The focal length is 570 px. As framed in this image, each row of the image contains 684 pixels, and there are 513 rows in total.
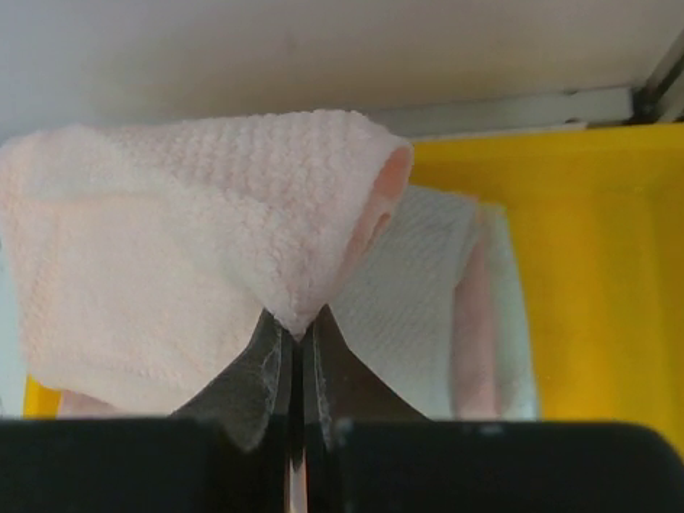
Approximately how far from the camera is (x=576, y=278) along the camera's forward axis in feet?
1.083

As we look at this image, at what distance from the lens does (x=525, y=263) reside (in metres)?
0.337

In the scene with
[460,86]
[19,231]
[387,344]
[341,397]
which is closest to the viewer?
[341,397]

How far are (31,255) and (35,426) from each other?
201 millimetres

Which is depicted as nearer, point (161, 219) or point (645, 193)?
point (161, 219)

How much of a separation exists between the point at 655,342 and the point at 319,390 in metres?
0.281

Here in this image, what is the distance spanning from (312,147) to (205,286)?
0.060 meters

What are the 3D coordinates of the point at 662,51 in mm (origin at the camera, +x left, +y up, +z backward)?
(-171, 110, -307)

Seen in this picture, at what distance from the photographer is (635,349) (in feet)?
1.041

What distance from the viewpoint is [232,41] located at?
28.8 cm

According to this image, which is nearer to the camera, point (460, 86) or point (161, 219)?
point (161, 219)

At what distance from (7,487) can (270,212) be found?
11.7 centimetres

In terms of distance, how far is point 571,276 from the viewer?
33.1 cm

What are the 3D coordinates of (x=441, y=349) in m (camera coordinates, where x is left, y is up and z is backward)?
(-0.047, -0.044, -0.274)

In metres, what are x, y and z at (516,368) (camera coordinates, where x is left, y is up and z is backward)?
(-0.085, -0.055, -0.283)

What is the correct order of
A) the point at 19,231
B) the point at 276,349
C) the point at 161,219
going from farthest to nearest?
the point at 19,231 > the point at 161,219 > the point at 276,349

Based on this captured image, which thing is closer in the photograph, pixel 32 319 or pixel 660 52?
pixel 32 319

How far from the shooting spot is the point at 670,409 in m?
0.302

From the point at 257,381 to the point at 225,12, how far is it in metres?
0.220

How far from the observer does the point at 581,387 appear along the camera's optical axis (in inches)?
12.68

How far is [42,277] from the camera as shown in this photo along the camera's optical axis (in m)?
0.208

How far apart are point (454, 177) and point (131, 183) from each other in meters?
0.191

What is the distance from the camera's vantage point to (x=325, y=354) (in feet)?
0.347
